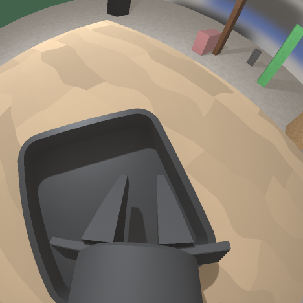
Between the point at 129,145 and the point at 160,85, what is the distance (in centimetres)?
11.9

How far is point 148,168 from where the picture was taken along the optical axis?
0.170 metres

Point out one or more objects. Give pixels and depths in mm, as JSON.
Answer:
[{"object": "tray", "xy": [85, 176], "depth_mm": 154}]

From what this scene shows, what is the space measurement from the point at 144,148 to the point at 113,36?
293 millimetres

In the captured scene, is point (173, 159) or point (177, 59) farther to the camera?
point (177, 59)

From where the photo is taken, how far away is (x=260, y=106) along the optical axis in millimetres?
1442

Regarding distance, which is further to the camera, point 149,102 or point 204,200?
point 149,102

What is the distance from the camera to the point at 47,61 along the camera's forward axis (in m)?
0.235

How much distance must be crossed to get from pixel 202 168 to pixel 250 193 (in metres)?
0.075

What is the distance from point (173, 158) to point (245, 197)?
0.366 feet

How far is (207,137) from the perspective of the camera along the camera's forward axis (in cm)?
20.7

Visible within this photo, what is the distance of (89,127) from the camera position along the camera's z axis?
156mm

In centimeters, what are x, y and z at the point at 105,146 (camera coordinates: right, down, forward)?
(-4.9, -0.5, 17.3)

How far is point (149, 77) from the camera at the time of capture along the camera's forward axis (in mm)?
245

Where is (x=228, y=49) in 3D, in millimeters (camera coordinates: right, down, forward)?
(1213, -1618, 2048)

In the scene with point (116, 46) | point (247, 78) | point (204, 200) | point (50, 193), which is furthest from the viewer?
point (247, 78)

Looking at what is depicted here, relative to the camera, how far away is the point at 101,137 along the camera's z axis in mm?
177

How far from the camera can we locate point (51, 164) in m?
0.152
